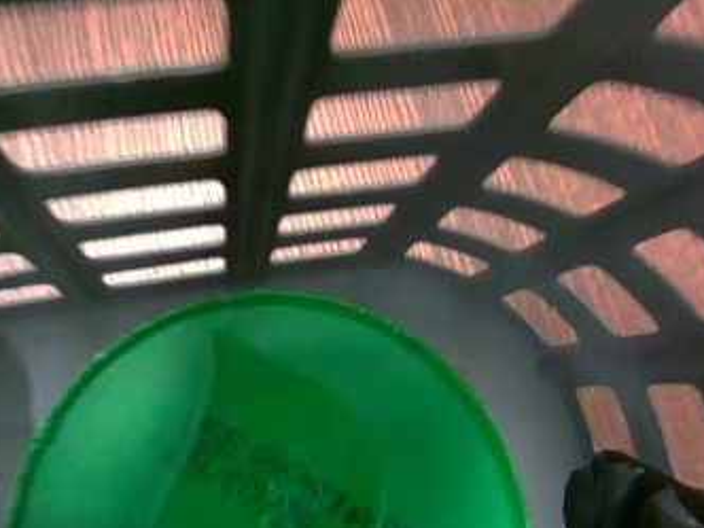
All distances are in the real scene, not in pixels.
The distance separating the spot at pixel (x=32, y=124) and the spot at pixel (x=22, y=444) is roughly 11 cm.
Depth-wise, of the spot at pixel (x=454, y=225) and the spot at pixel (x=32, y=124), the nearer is the spot at pixel (x=32, y=124).
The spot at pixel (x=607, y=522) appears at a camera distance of 10 cm.
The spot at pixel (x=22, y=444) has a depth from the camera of 15 cm.
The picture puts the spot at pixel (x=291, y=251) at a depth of 14 cm.
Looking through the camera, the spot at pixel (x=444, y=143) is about 10 cm away.
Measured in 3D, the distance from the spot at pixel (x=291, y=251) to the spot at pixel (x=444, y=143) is 5 cm.
